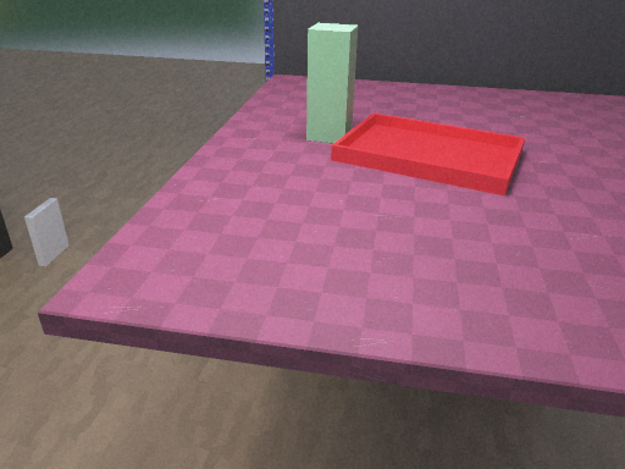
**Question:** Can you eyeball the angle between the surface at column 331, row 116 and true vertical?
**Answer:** 0 degrees

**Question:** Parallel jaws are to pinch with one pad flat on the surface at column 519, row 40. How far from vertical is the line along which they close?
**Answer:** 90 degrees

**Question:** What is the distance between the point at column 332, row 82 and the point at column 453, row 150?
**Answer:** 22.3 centimeters

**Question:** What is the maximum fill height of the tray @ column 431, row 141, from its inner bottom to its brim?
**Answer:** 1.8 centimeters

